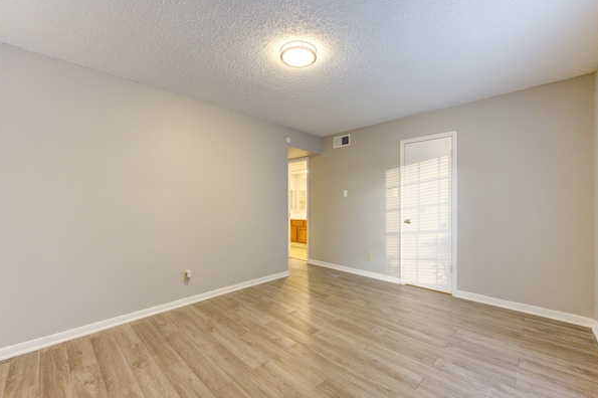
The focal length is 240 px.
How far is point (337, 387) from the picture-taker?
1636 mm

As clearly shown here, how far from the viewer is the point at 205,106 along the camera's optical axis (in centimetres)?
323

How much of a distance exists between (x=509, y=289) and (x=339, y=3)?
3524mm

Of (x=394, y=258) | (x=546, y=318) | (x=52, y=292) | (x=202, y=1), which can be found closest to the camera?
(x=202, y=1)

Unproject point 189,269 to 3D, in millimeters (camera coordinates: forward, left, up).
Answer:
(3049, 1391, -904)

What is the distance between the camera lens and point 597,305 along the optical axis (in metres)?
2.30

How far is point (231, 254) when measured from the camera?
348 centimetres

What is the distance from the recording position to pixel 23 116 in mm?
2085

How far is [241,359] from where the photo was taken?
1.93 metres

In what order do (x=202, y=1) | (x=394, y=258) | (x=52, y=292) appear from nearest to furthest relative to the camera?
(x=202, y=1) < (x=52, y=292) < (x=394, y=258)

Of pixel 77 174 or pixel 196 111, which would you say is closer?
pixel 77 174

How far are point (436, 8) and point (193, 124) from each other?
2.75 m

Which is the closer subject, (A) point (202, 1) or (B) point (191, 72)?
(A) point (202, 1)

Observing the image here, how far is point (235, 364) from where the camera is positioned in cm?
187

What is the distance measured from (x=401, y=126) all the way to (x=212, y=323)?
3.78 m

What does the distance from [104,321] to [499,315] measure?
167 inches

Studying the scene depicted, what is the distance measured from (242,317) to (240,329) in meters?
0.26

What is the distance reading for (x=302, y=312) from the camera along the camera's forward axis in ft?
9.16

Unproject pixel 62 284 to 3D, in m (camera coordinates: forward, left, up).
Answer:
(2.22, 2.19, -0.80)

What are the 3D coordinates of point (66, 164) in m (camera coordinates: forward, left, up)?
(2.26, 2.17, 0.32)

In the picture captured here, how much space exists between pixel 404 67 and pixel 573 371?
9.31ft

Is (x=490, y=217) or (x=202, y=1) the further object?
(x=490, y=217)

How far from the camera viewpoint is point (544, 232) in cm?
268
